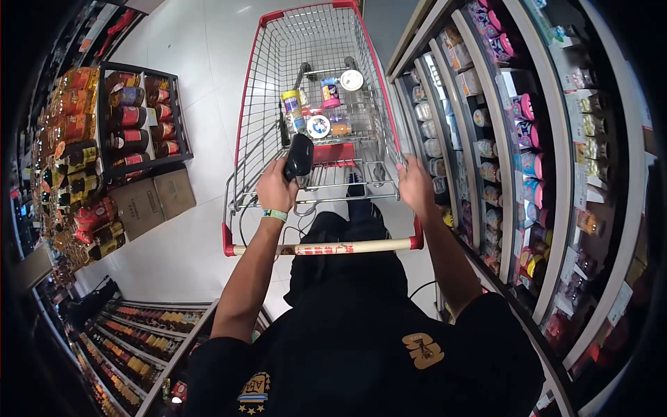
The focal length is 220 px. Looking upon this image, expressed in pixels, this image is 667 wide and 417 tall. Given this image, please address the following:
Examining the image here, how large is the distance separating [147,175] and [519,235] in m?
1.90

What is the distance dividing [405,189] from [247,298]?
1.263 ft

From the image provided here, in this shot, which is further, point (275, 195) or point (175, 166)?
point (175, 166)

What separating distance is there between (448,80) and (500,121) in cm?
28.5

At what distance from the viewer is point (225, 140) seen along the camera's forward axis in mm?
1312

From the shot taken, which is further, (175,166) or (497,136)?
(175,166)

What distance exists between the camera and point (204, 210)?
1472 mm

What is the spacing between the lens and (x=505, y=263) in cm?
53.7

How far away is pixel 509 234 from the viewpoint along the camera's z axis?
0.50 m

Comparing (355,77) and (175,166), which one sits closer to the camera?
(355,77)

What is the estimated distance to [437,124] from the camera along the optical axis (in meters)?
0.85

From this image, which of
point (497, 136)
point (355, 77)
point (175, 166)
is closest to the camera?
point (497, 136)

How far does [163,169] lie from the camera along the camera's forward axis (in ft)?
3.65

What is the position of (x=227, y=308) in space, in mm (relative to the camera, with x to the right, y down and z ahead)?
(-186, 161, 300)

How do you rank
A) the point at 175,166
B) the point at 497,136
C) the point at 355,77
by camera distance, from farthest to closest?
the point at 175,166
the point at 355,77
the point at 497,136

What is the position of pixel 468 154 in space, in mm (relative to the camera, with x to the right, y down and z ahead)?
(474, -211, 659)

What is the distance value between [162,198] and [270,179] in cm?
125.9

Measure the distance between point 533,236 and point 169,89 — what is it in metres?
2.39

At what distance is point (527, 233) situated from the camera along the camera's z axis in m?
0.49

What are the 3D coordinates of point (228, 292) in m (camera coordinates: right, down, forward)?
(-0.194, 0.141, 0.326)

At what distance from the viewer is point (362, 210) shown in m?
0.95

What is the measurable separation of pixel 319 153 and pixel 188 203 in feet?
4.20

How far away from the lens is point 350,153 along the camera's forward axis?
0.69 meters
